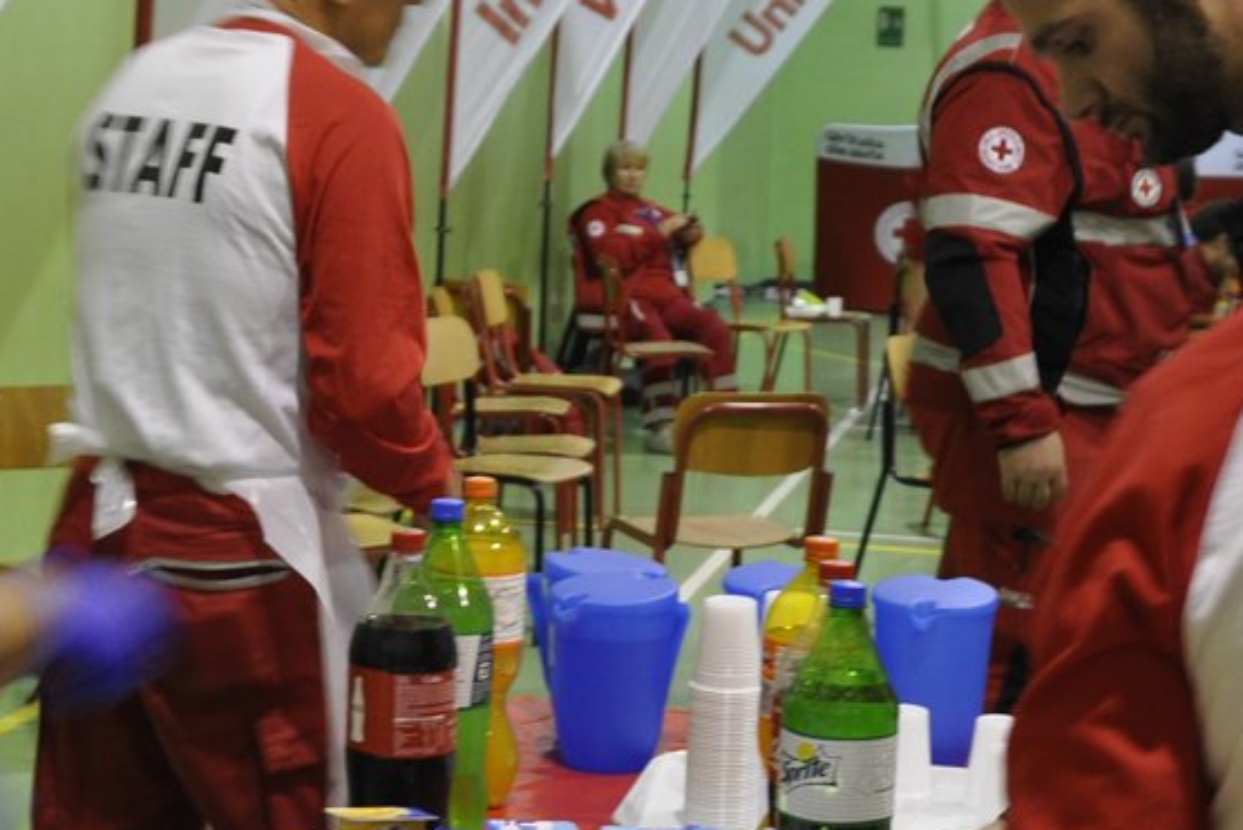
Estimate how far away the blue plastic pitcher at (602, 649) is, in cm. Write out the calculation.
Edge pixels: (612, 551), (612, 775)
Actual size ≈ 27.1 cm
Size in pixels = 775 − 551 = 224 px
Focal length ≈ 2370 px
Distance = focal length × actual size ÷ size in pixels = 2370 × 27.1 ÷ 224 = 286.7 cm
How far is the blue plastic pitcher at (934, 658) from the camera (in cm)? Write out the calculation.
Edge pixels: (934, 577), (935, 763)
Actual size ≈ 23.2 cm
Size in pixels = √((935 − 934)² + (763 − 577)²) = 186 px
Distance = focal length × actual size ÷ size in pixels = 2370 × 23.2 ÷ 186 = 295.6 cm
